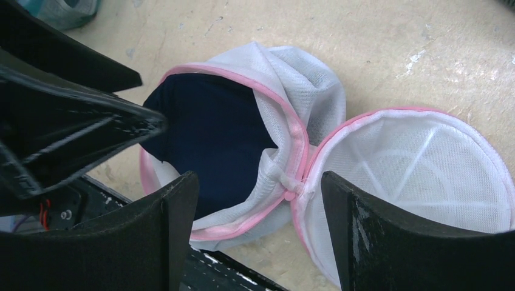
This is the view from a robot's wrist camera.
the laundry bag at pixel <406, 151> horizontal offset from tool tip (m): right by 0.122
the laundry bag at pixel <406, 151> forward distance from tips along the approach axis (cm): 5.4
